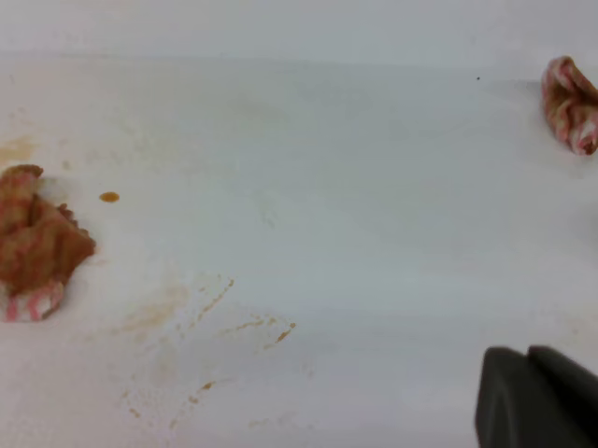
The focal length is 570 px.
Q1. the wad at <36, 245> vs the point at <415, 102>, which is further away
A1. the point at <415, 102>

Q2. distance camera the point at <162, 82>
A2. 51.1 centimetres

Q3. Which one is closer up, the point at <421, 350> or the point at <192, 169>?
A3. the point at <421, 350>

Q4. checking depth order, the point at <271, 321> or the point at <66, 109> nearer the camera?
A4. the point at <271, 321>

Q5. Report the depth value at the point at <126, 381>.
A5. 27.7 centimetres

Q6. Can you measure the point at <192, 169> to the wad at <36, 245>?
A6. 12.8 centimetres

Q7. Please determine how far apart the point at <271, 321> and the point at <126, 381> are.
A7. 8.2 centimetres

